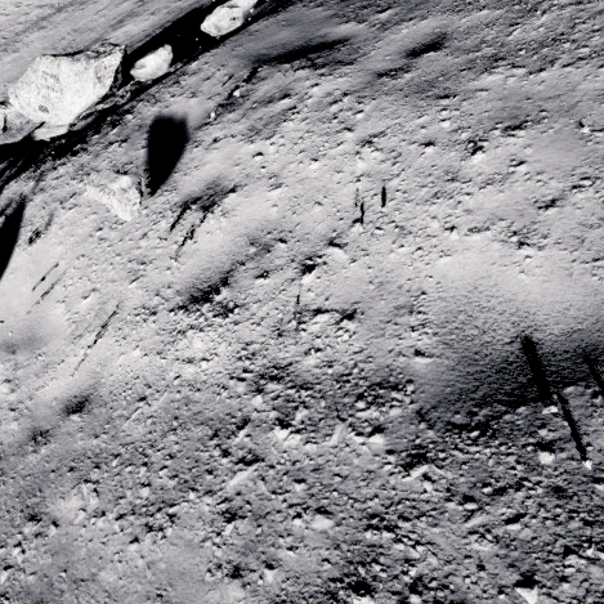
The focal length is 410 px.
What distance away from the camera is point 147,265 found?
3711 millimetres

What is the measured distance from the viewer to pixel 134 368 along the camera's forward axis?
316cm

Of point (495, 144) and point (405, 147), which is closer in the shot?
point (495, 144)

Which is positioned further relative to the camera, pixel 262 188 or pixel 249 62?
pixel 249 62

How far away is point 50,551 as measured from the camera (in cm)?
247

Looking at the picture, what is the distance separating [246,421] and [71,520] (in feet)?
4.30

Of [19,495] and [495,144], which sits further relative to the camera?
[19,495]

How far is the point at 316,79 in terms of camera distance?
3.92 metres

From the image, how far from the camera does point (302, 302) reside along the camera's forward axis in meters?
2.74

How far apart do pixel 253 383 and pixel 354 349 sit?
0.70 metres

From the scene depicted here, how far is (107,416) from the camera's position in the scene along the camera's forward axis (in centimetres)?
302

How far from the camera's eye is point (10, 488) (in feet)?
9.79

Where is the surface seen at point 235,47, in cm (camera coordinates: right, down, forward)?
(-80, -305, 507)

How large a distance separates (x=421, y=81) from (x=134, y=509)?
367 cm

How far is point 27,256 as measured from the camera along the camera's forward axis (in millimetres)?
4866

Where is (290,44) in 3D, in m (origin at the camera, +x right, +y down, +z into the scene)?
(-0.13, -2.79, 4.59)

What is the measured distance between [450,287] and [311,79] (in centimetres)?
269

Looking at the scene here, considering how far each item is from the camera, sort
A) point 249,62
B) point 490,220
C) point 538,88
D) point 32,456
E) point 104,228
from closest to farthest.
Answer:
1. point 490,220
2. point 538,88
3. point 32,456
4. point 104,228
5. point 249,62

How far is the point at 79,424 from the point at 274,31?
4.74 metres

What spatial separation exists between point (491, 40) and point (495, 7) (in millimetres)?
579

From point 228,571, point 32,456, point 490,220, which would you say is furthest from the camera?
point 32,456

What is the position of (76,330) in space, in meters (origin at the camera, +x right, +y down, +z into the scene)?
(-2.05, 0.26, 3.74)

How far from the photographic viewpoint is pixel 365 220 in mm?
2827
